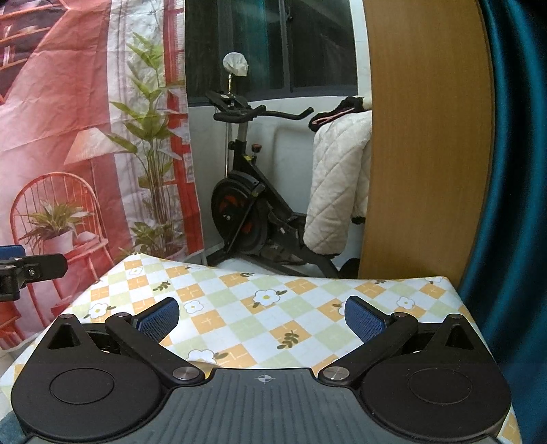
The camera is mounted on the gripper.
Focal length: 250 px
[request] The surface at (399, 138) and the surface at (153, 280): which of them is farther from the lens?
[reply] The surface at (153, 280).
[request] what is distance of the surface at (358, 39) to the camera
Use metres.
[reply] 0.885 m.
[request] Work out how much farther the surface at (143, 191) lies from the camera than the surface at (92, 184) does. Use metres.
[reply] 0.191 m.
